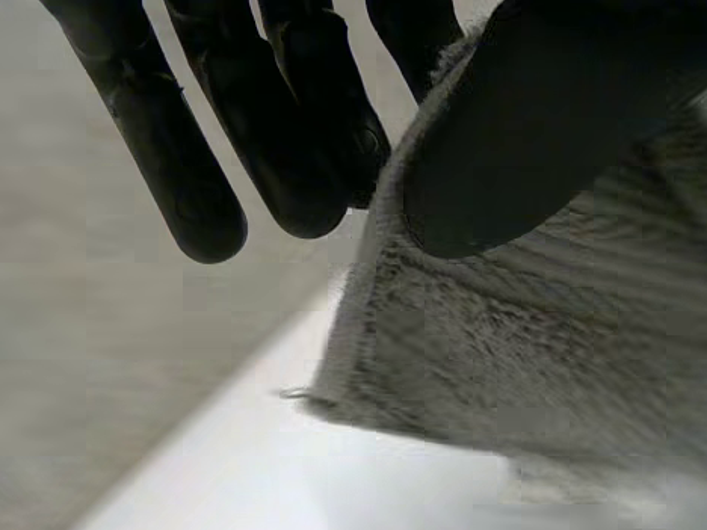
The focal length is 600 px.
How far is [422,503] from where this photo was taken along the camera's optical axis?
0.374 m

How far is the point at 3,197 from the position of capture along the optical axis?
52.5 cm

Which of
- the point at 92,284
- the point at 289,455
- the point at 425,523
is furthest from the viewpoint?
the point at 92,284

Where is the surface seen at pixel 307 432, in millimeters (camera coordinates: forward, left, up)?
(484, 37, -135)

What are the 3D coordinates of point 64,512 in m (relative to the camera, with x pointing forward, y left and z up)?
(0.575, 0.272, -0.234)

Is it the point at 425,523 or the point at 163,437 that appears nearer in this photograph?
the point at 425,523

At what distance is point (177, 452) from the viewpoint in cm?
57.5

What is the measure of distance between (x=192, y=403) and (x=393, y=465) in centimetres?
27.4

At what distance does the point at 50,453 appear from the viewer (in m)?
0.565

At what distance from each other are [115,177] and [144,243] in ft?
0.220

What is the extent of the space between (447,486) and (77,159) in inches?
16.65

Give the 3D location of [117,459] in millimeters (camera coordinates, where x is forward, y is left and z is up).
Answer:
(587, 228, -188)

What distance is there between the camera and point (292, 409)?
52.0 cm

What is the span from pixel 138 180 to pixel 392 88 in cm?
28.3

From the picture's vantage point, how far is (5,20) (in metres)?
0.507

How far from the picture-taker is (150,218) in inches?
22.47

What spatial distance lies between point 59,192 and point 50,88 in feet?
0.302

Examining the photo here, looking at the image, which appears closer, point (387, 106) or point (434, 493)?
point (434, 493)

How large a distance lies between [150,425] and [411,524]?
0.327 metres

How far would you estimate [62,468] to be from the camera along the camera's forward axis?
1.872 feet

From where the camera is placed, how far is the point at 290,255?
626mm

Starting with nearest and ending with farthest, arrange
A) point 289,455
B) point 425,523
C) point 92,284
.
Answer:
point 425,523 → point 289,455 → point 92,284
